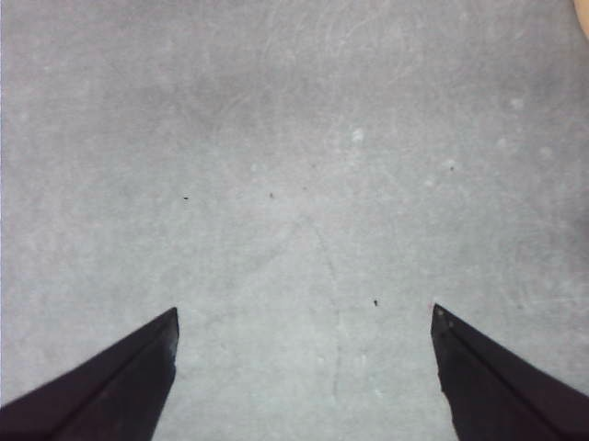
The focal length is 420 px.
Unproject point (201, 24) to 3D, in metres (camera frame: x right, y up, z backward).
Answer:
(-0.087, 0.162, -0.348)

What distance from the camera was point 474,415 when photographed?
0.10 meters

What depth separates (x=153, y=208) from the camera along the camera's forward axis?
0.36 m

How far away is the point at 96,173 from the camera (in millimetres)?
360

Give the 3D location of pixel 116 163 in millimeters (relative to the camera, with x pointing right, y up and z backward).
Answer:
(-162, 48, -359)

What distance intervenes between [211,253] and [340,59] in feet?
0.63

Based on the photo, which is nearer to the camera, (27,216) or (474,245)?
(474,245)

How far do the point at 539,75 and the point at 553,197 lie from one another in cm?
9.6

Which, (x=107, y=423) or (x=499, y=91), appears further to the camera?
(x=499, y=91)

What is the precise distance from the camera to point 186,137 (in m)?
0.35

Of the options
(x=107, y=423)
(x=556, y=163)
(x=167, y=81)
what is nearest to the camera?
(x=107, y=423)

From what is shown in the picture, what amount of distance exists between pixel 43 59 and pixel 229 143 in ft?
0.58

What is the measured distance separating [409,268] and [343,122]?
131mm

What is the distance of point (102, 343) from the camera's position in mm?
366

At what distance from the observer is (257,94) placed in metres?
0.35

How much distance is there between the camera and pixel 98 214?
36.2cm

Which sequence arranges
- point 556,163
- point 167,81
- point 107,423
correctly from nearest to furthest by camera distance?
point 107,423 → point 556,163 → point 167,81

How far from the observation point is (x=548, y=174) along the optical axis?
330 mm

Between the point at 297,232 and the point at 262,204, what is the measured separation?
38mm

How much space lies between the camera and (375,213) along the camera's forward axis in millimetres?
343

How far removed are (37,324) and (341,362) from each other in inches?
10.57

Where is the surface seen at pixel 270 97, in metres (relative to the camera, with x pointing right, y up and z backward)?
(-0.030, 0.101, -0.346)
